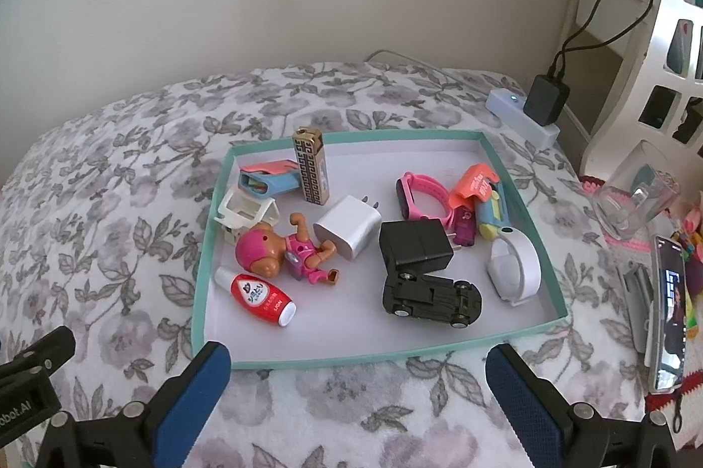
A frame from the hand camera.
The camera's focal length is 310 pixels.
Prompt: Given the location of the black toy car at <433, 297>, what camera-frame translation (left/right, up/down, forward/back) would bring the patterned lighter at <311, 167> to it?
Response: 93 mm right / 104 mm down / 37 mm back

Prompt: In this wrist-camera shot, is the patterned lighter to the right or the left of the pink watch?
Response: left

Prompt: What horizontal direction, left or right, takes the red bottle to the plugged-in black adapter in this picture?
Response: right

Prompt: In the wrist camera's frame, what's the left/right, up/down and forward/back translation from the white charger at <348, 227> to the black charger at <415, 244>?
Response: 52 mm right / 14 mm down / 11 mm back

